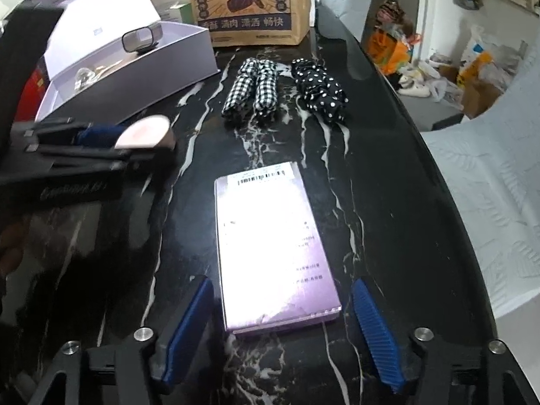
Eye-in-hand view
The way the purple box @ (273, 264) must go, vertically in the frame, to land at the brown paper bag @ (249, 5) is up.
the depth move for the brown paper bag @ (249, 5) to reach the purple box @ (273, 264), relative to the camera, is closer
